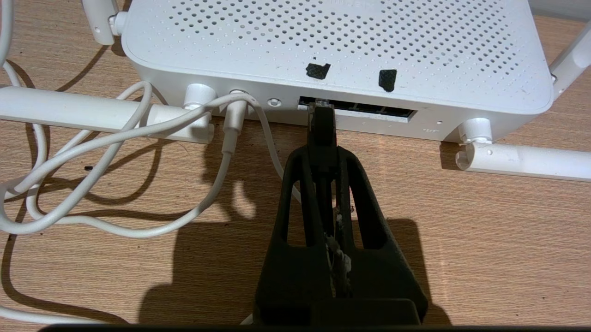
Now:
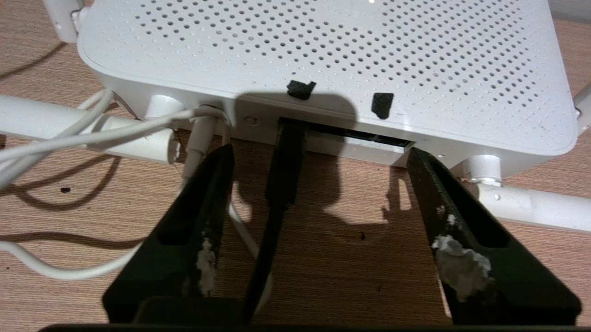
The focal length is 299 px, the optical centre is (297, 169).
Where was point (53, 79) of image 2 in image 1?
[75, 71]
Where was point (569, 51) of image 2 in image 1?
[546, 45]
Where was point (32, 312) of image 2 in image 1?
[63, 271]
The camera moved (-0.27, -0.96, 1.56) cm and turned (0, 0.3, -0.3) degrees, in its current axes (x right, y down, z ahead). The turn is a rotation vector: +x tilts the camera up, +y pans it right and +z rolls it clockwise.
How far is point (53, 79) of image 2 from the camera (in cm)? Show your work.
Match in image 1: (75, 71)
Lens distortion: small
Corrected for the turn = (75, 71) rotated by (0, -0.3, 0.3) degrees = (73, 69)
Parallax in x = 73 - 53 = 20 px
Pixels from centre = 73 - 297 = -224 px
Depth = (focal length * move right - pixels from centre * move ahead) / parallax = (299 * (-0.27) - (-224) * 1.56) / 20 = (-80.73 - (-349.44)) / 20 = 268.71 / 20 = 13.4 cm
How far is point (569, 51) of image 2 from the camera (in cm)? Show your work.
Match in image 1: (546, 45)
Lens distortion: small
Corrected for the turn = (546, 45) rotated by (0, -0.3, 0.3) degrees = (544, 47)
Parallax in x = 544 - 569 = -25 px
Pixels from centre = 544 - 297 = 247 px
Depth = (focal length * move right - pixels from centre * move ahead) / parallax = (299 * (-0.27) - 247 * 1.56) / (-25) = (-80.73 - 385.32) / (-25) = -466.05 / (-25) = 18.6 cm
